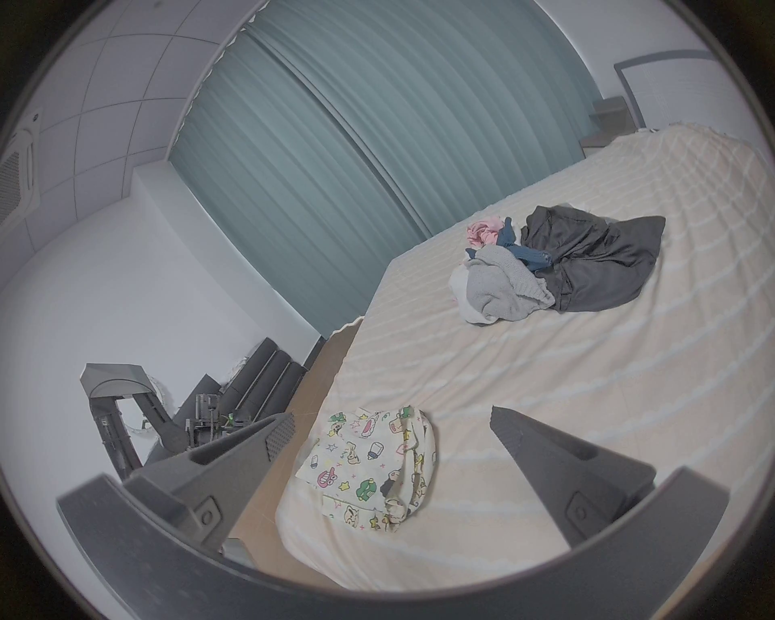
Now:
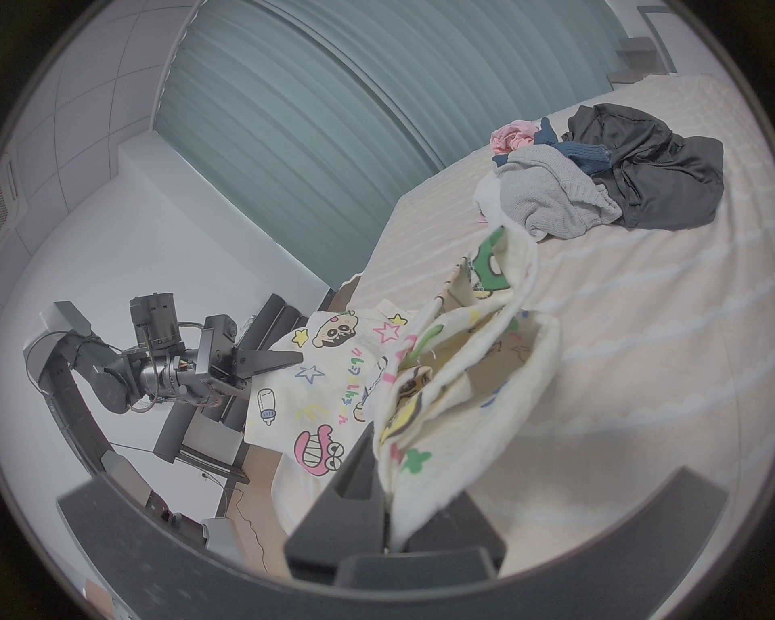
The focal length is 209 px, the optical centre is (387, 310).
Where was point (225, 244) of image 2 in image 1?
[224, 285]
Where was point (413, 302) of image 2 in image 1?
[399, 364]
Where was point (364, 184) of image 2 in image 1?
[359, 244]
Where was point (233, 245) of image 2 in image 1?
[232, 287]
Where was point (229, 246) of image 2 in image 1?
[229, 287]
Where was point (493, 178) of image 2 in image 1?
[464, 269]
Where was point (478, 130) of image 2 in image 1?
[460, 200]
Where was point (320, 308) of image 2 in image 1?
[310, 354]
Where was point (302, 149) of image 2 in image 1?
[306, 208]
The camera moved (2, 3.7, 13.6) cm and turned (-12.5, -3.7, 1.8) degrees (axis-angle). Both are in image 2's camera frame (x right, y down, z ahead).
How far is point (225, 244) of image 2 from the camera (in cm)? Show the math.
In image 1: (224, 285)
Lens distortion: too large to triangulate
Depth ≈ 153.6 cm
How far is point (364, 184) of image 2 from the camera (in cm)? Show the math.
In image 1: (359, 244)
Lens distortion: too large to triangulate
Depth ≈ 141.9 cm
